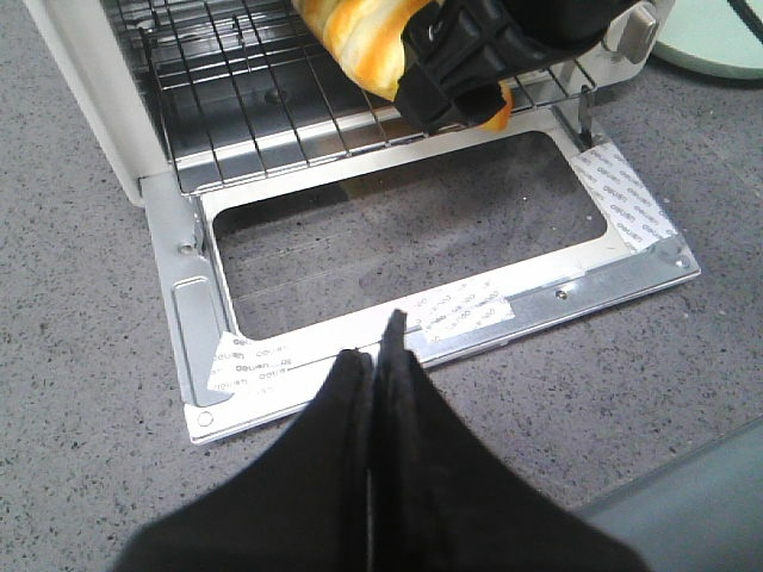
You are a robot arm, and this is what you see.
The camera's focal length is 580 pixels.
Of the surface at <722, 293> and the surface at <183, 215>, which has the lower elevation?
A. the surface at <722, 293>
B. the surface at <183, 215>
A
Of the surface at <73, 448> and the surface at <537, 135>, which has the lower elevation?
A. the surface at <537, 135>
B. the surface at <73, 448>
B
